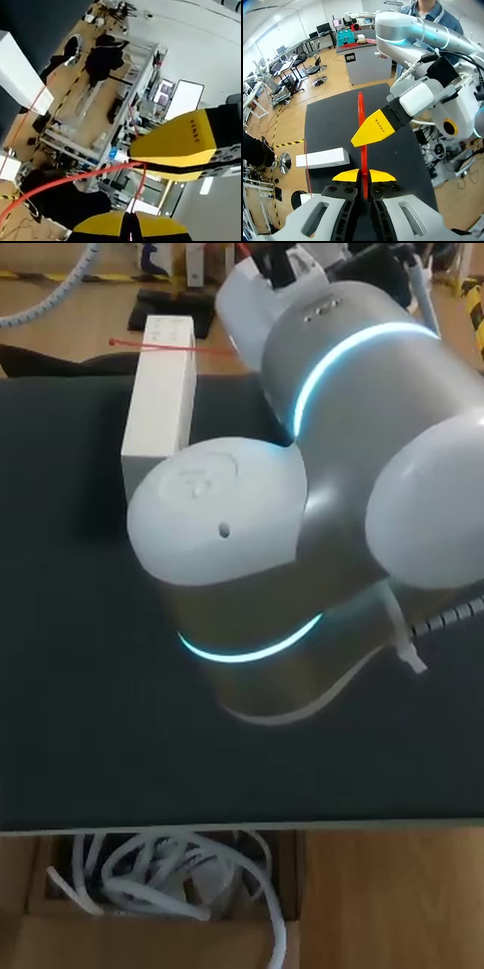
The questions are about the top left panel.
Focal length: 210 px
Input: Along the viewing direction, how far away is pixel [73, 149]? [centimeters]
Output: The range from the camera to pixel [73, 149] is 208.2 centimeters.
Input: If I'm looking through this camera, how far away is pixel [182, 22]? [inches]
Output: Pixel [182, 22] lies at roughly 100.7 inches from the camera.
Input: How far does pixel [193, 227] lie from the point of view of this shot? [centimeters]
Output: Seen from the camera, pixel [193, 227] lies at a depth of 385.2 centimeters.
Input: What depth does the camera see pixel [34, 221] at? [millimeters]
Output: From the lens, pixel [34, 221] is about 2629 millimeters away.
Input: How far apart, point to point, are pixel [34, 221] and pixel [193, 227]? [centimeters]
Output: The 3D distance between pixel [34, 221] and pixel [193, 227] comes to 321.9 centimeters.
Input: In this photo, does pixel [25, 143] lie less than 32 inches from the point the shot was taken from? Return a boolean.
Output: false
